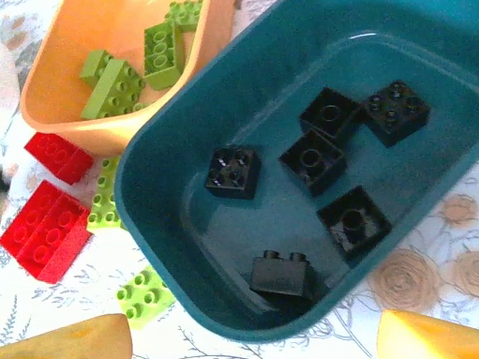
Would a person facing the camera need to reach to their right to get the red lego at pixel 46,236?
Yes
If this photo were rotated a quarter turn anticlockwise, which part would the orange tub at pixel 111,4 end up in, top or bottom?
Bottom
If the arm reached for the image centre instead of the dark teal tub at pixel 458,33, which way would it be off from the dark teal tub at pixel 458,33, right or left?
Left
